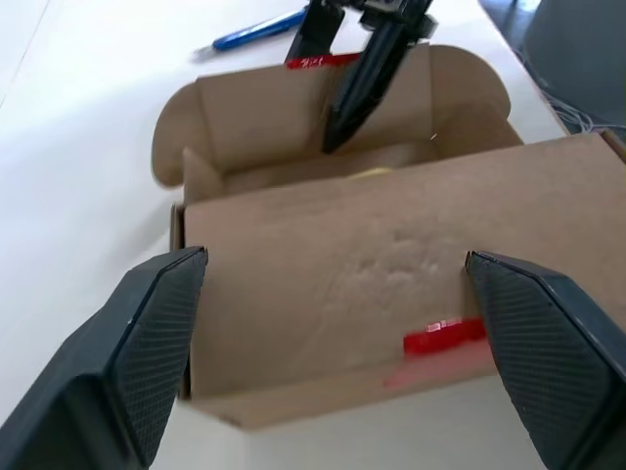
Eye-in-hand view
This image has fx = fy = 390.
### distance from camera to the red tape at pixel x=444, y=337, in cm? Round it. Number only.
9

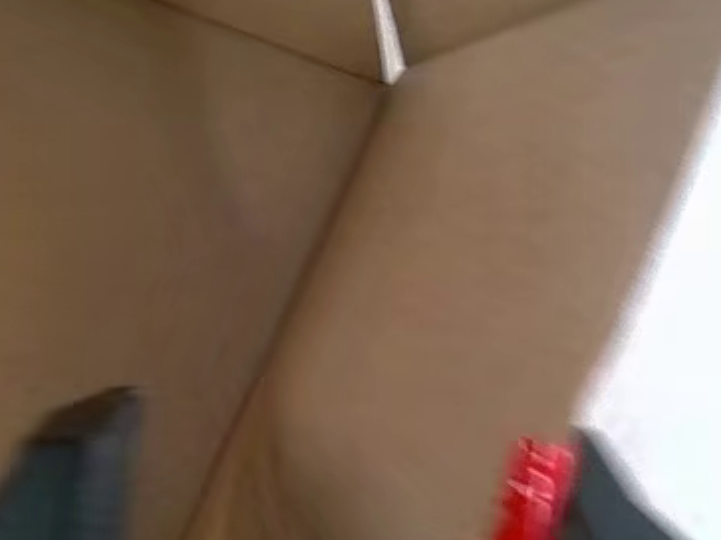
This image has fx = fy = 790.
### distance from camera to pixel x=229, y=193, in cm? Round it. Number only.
15

